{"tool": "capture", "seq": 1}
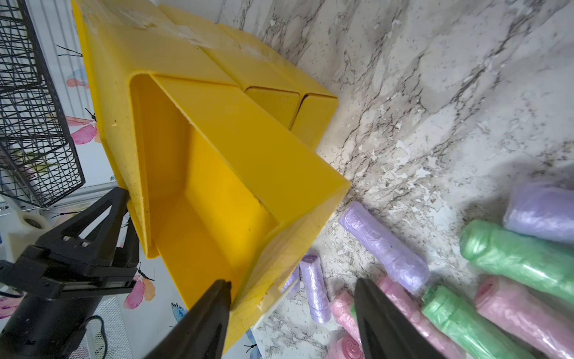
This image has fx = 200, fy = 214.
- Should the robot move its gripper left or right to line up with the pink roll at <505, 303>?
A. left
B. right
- B
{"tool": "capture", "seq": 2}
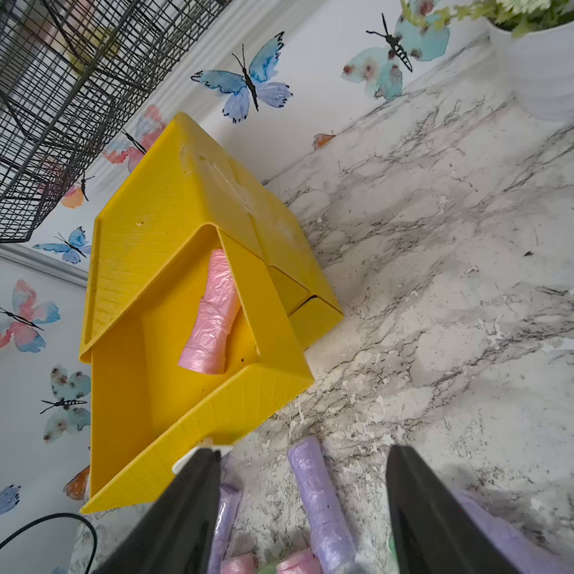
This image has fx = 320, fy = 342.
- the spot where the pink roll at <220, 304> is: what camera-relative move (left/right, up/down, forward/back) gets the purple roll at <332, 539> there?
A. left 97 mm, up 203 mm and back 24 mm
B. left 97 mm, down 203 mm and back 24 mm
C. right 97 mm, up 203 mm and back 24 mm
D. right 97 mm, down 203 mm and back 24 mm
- A
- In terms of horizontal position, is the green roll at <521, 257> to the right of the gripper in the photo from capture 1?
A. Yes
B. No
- A
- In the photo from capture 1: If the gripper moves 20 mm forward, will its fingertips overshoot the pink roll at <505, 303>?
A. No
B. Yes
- A
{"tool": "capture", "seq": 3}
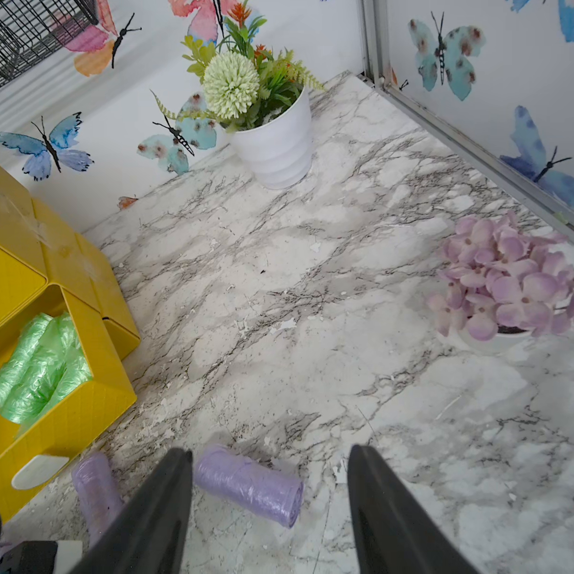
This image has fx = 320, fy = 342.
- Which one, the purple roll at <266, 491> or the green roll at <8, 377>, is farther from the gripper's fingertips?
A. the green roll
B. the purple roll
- A
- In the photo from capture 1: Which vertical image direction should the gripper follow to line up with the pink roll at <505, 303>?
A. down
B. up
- A
